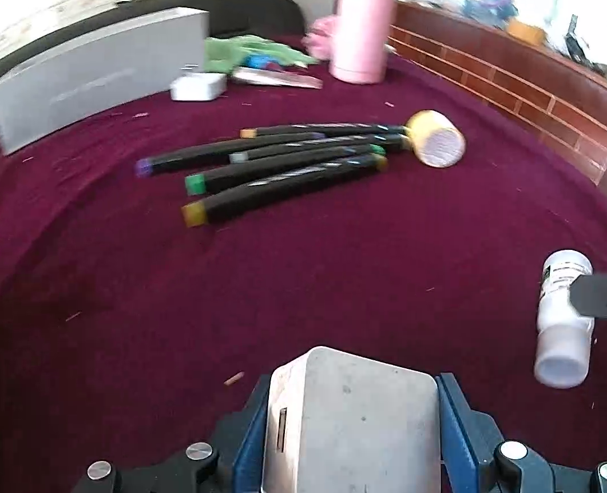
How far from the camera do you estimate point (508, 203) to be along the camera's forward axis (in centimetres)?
25.0

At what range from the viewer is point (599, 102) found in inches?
22.31

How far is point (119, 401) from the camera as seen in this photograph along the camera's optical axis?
13.4 centimetres

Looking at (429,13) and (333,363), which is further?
(429,13)

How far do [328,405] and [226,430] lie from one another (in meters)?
0.028

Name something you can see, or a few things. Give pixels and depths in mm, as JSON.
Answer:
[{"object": "yellow cylindrical container", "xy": [437, 140], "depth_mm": 264}, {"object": "small white plastic bottle", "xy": [562, 332], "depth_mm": 131}, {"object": "white power adapter", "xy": [352, 434], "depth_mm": 82}, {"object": "deep maroon cloth", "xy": [352, 274], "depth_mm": 190}, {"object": "pink tumbler", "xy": [362, 37], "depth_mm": 380}, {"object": "long grey box", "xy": [94, 74], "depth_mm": 331}]

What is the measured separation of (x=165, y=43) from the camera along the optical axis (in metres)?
0.353

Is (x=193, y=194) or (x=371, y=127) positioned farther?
(x=371, y=127)

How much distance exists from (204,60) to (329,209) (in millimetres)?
308

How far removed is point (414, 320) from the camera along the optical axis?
0.169 metres

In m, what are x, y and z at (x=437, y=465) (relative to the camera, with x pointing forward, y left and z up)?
(0.086, -0.040, -0.067)

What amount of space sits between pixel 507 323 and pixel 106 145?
14.69 inches

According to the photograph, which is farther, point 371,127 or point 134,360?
point 371,127

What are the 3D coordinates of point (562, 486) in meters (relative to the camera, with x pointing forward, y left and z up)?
(0.050, -0.059, -0.054)

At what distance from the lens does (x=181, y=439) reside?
0.124m

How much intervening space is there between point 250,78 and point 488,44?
0.771 metres

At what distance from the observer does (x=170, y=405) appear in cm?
13.5

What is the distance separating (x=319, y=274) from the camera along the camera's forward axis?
0.190 metres
